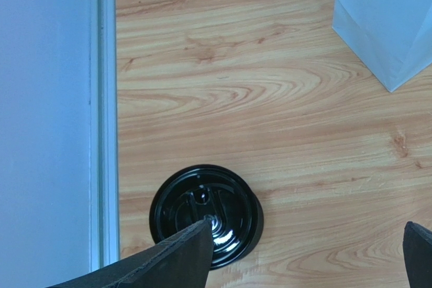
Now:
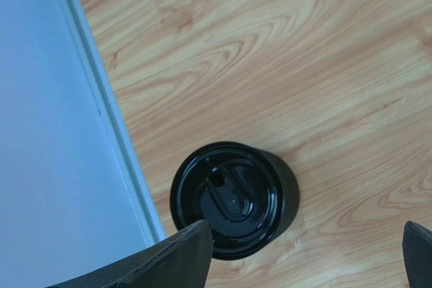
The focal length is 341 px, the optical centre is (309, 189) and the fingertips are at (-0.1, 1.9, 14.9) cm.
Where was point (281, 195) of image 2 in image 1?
[254, 227]
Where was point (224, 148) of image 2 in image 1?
[216, 171]
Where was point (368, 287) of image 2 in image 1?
out of view
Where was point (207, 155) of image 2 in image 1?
[199, 173]
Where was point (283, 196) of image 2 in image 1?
[256, 227]
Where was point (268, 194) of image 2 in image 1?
[240, 223]
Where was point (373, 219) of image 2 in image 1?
[319, 270]
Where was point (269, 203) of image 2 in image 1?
[239, 231]
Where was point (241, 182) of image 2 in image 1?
[220, 205]
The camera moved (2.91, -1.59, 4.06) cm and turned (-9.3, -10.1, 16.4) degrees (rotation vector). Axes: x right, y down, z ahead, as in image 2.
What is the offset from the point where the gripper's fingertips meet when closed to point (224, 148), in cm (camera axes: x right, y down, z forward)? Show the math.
In image 1: (216, 171)
Lens distortion: small
With the camera's turn undone = (216, 171) rotated by (9.3, 10.1, -16.4) degrees = (268, 135)
Shift in x = 268 − 224 = 44 px
Pixels from centre = 268 − 309 = -41 px
Depth = (focal length × move right − pixels from centre × move ahead) / shift = (341 × 2.91 − (-41) × 4.06) / 44 = (992.31 − (-166.46)) / 44 = 1158.77 / 44 = 26.3 cm
Right of the camera = (x − centre x) × depth / focal length = (224 − 309) × 26.3 / 341 = -6.6 cm
Down from the camera = (y − centre y) × depth / focal length = (148 − 189) × 26.3 / 341 = -3.2 cm
From the fingertips = (right, down, depth) − fingertips = (-6.6, -3.2, 26.3) − (-0.1, 1.9, 14.9) = (-6.5, -5.1, 11.4) cm
If I closed now, would that point be between the fingertips? no
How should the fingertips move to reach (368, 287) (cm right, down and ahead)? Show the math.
In image 1: out of view, so can't triangulate
Depth by eye ≈ 32.3 cm
Right of the camera = (x − centre x) × depth / focal length = (368 − 309) × 32.3 / 341 = 5.6 cm
Down from the camera = (y − centre y) × depth / focal length = (287 − 189) × 32.3 / 341 = 9.3 cm
From the fingertips = (right, down, depth) − fingertips = (5.6, 9.3, 32.3) − (-0.1, 1.9, 14.9) = (5.7, 7.4, 17.4) cm
If I closed now, would that point be between the fingertips? no
